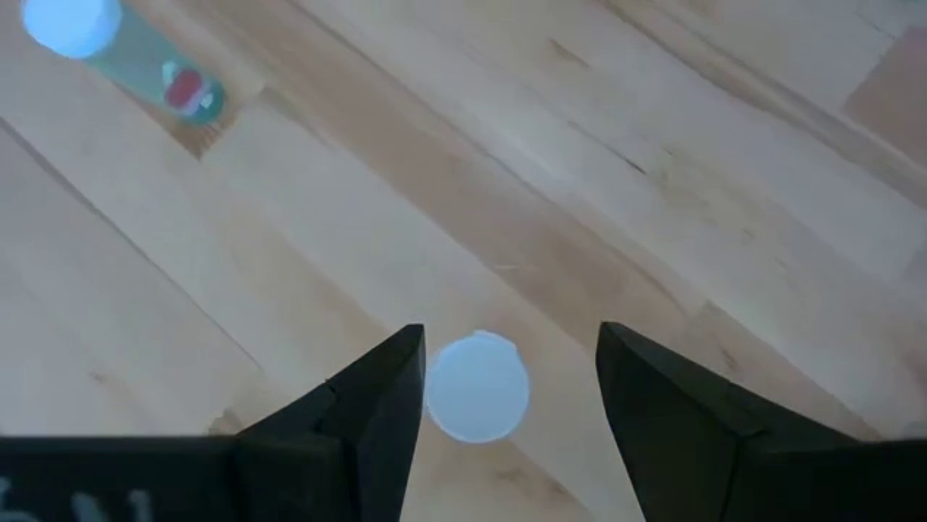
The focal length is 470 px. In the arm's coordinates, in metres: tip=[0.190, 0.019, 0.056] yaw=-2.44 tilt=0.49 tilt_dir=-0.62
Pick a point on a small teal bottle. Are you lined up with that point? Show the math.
Small teal bottle: at (94, 31)
Spot straight below the gripper: (520, 332)
Gap right in the image ≈ -0.125 m
Gap up in the image ≈ 0.090 m
Image right, in the arm's axes = (cos(yaw), sin(yaw)) = (cos(-2.44), sin(-2.44)) = (-0.764, -0.645)
Image up, in the arm's axes = (-sin(yaw), cos(yaw)) = (0.645, -0.764)
Move = gap right * image right + gap up * image up = -0.125 * (-0.764, -0.645) + 0.090 * (0.645, -0.764) = (0.154, 0.012) m
Target = tip + move = (0.190, 0.019) + (0.154, 0.012) = (0.344, 0.031) m
Distance to move = sqrt(0.154^2 + 0.012^2) = 0.154 m
Lined up (within 0.02 m)? 0.154 >= 0.02, so no
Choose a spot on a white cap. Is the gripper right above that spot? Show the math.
White cap: at (478, 386)
Spot straight below the gripper: (520, 332)
Gap right in the image ≈ -0.009 m
Gap up in the image ≈ -0.012 m
Image right, in the arm's axes = (cos(yaw), sin(yaw)) = (cos(-2.44), sin(-2.44)) = (-0.764, -0.645)
Image up, in the arm's axes = (-sin(yaw), cos(yaw)) = (0.645, -0.764)
Move = gap right * image right + gap up * image up = -0.009 * (-0.764, -0.645) + (-0.012) * (0.645, -0.764) = (-0.001, 0.015) m
Target = tip + move = (0.190, 0.019) + (-0.001, 0.015) = (0.189, 0.034) m
Distance to move = sqrt((-0.001)^2 + 0.015^2) = 0.015 m
Lined up (within 0.02 m)? 0.015 < 0.02, so yes
